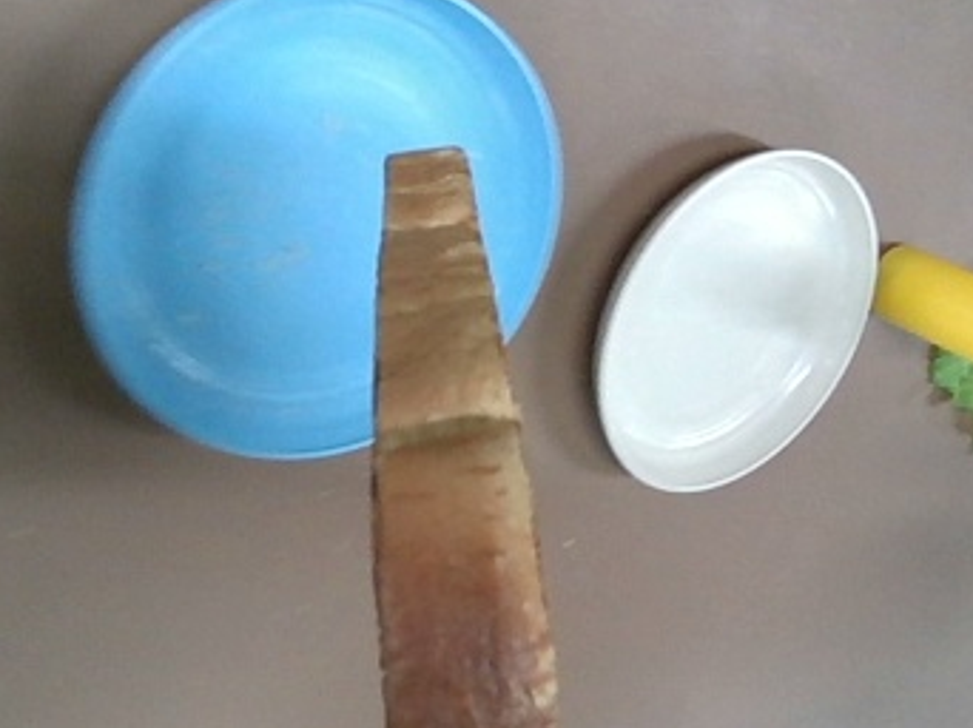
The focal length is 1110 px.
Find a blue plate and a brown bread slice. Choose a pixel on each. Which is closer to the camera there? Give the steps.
Blue plate: at (311, 203), depth ~ 43.7 cm
Brown bread slice: at (459, 533), depth ~ 11.7 cm
Depths: 11.7 < 43.7
Closer to the camera: brown bread slice
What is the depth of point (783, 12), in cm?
55.5
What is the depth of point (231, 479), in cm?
47.5
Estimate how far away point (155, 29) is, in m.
0.380
